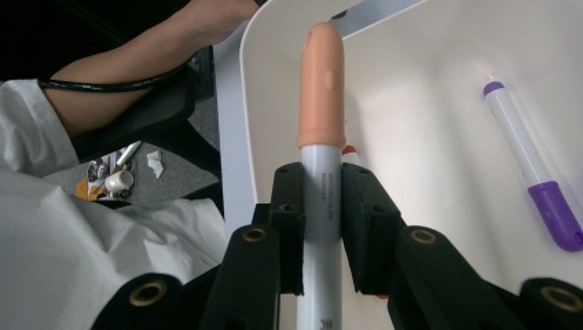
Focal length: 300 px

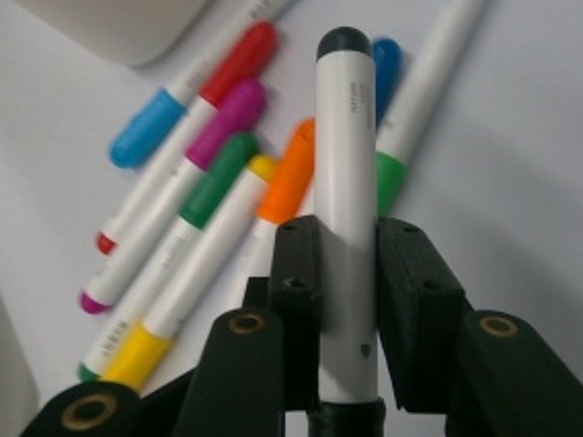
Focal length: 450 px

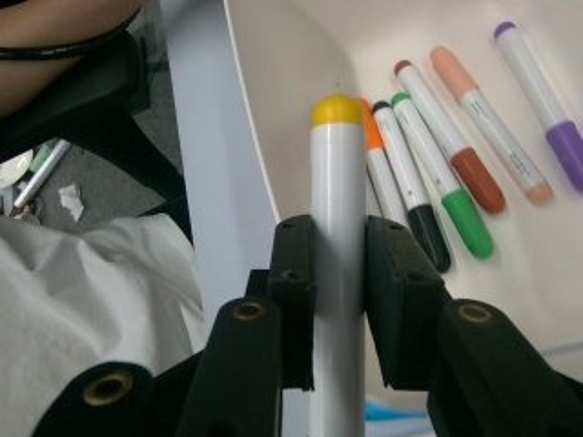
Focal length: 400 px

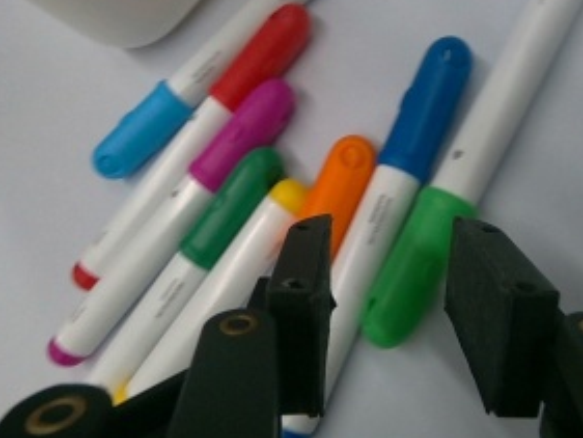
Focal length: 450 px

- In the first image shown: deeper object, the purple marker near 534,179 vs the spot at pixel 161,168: spot at pixel 161,168
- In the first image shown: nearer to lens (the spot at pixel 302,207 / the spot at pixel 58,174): spot at pixel 302,207
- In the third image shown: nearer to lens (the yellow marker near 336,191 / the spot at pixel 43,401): yellow marker near 336,191
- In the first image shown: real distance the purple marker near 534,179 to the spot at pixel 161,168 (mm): 1378
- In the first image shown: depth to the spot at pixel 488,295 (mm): 53
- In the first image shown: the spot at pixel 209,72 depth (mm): 1408
